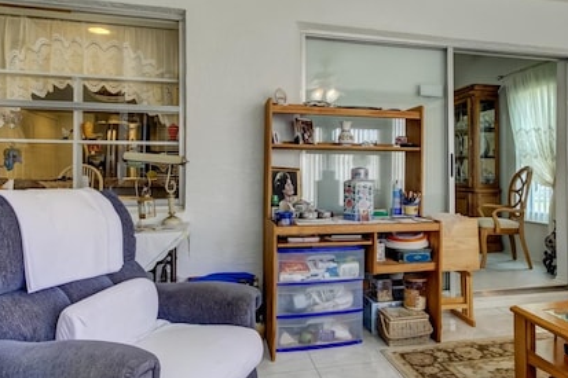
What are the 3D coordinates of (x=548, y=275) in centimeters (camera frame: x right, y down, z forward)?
(264, 86, 393)

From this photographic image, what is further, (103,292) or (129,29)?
(129,29)

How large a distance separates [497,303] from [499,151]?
2520 mm

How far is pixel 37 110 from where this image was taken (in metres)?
2.77

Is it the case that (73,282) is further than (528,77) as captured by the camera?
No

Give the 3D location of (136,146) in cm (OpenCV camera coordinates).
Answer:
(-99, -30, 287)

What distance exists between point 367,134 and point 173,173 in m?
1.42

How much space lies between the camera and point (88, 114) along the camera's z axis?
9.22ft

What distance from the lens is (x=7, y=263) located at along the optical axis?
144 centimetres

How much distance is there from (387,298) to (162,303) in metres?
1.51

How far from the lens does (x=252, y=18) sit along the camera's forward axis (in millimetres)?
2801

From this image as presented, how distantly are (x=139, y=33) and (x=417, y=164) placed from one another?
2128mm

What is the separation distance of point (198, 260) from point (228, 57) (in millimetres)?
1388

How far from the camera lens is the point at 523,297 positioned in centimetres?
331

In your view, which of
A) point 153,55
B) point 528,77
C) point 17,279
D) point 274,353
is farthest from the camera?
point 528,77

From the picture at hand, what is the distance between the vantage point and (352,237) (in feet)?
8.42

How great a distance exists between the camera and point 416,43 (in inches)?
120

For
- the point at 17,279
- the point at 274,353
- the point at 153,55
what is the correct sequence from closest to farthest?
the point at 17,279 → the point at 274,353 → the point at 153,55

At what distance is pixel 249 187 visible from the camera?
112 inches

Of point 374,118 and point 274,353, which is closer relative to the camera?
point 274,353

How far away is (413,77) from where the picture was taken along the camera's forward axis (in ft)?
10.2

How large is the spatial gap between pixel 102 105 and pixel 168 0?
2.68 feet

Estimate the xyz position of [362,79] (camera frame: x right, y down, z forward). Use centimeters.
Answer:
(61, -85, 304)
